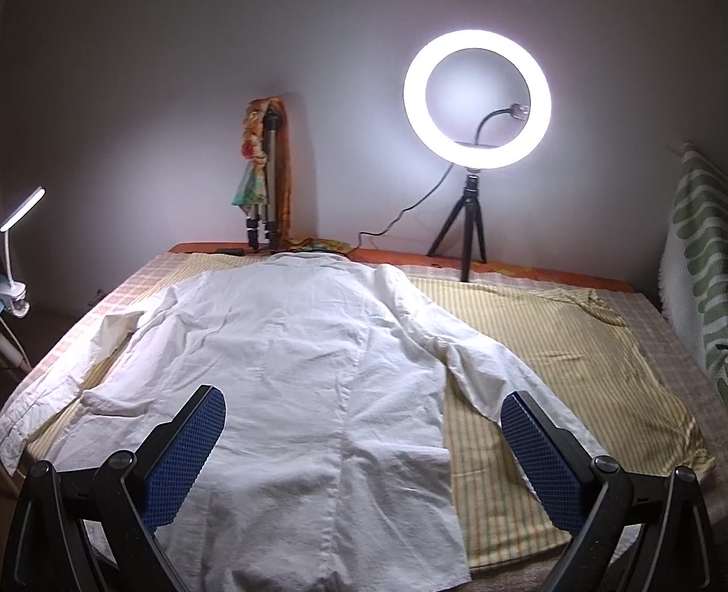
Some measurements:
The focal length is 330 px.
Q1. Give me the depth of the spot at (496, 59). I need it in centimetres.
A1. ~45.6 cm

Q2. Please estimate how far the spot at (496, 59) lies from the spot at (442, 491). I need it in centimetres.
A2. ~66.5 cm

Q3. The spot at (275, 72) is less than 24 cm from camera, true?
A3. Nope

